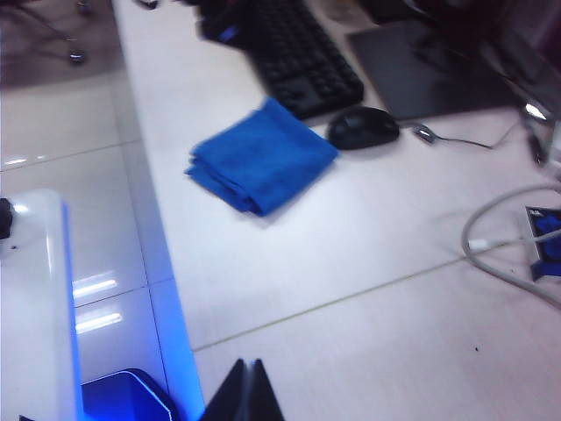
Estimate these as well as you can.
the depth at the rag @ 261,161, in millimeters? Its depth is about 551 millimeters.
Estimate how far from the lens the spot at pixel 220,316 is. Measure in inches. Maybe 17.4 inches.
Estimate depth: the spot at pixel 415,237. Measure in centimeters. The depth is 51.2 centimeters.
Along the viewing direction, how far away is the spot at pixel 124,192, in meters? About 1.511 meters.
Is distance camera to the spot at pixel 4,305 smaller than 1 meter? yes
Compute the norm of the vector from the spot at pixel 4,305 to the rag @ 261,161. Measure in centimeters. Straight line: 34.1 centimeters.
